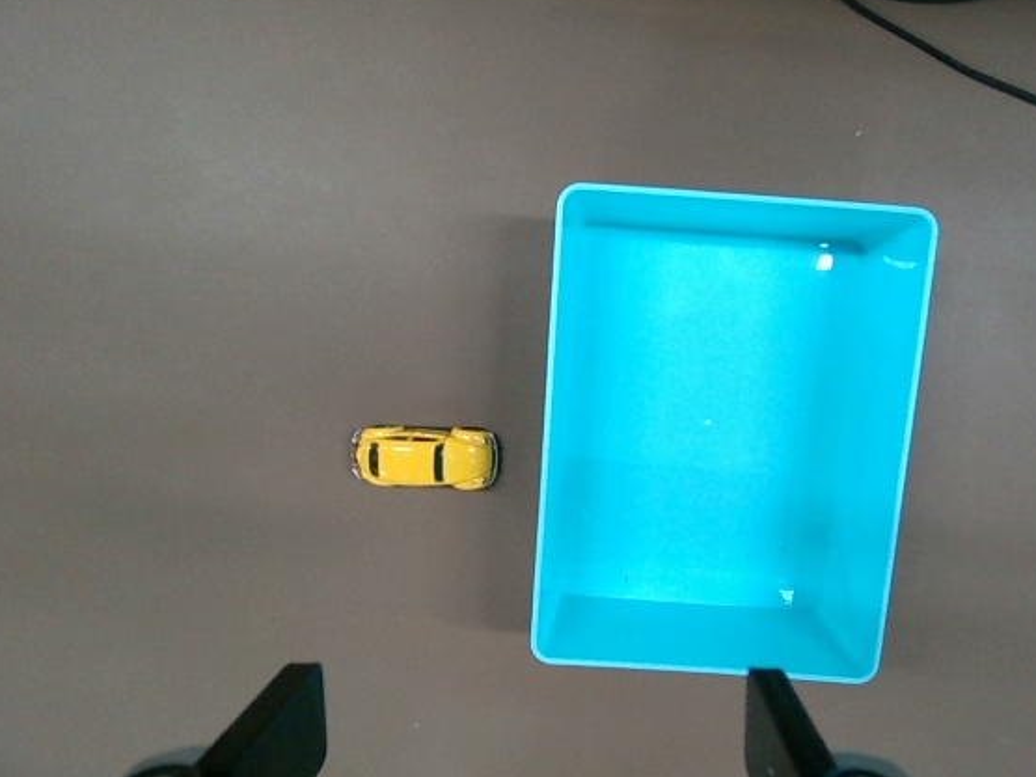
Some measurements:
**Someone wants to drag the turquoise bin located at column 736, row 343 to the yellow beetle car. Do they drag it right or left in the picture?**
left

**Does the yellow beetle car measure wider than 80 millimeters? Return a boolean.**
false

